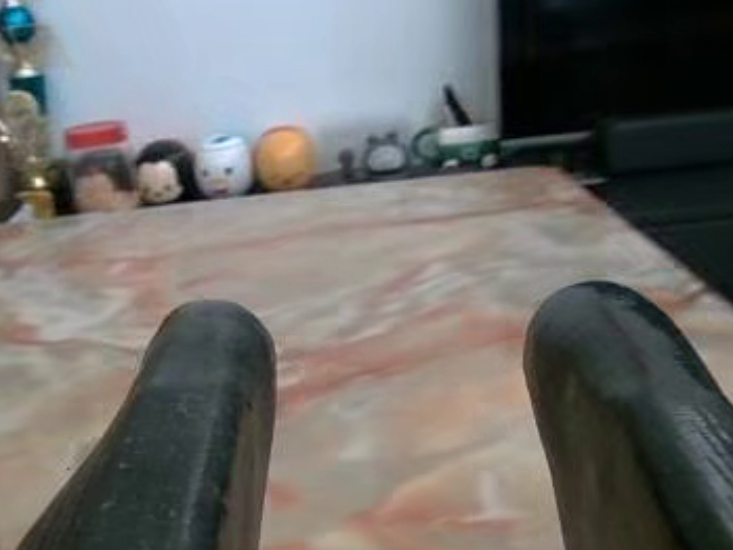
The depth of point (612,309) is 10cm.
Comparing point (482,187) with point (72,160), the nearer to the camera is point (482,187).
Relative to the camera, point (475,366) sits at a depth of 47cm.
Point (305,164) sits 147cm from the camera.
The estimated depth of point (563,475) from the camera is 10cm.
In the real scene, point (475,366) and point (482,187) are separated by 39cm, point to point.
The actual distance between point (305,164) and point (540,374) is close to 139cm.
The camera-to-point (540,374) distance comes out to 10cm.
